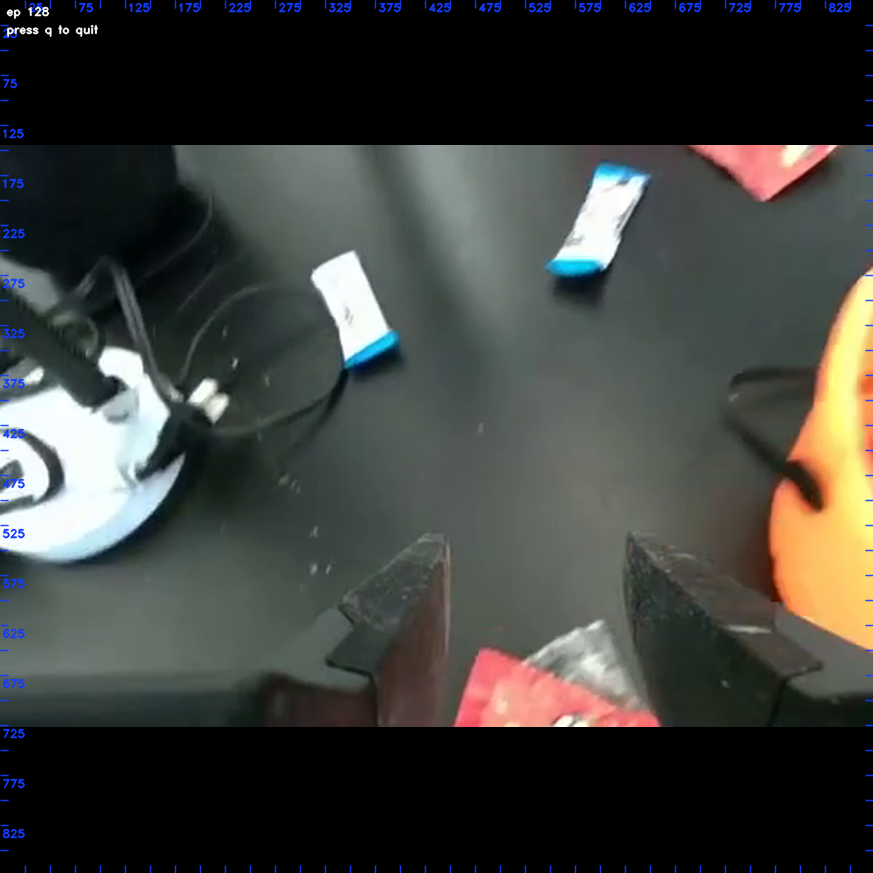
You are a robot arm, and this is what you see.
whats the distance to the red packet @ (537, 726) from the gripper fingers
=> That's about 153 mm.
